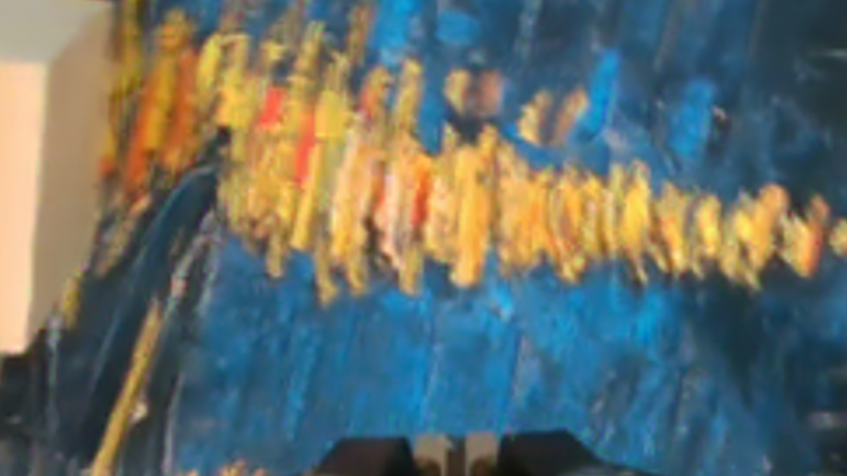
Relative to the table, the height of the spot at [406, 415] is 0 cm.
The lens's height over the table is 35 cm.
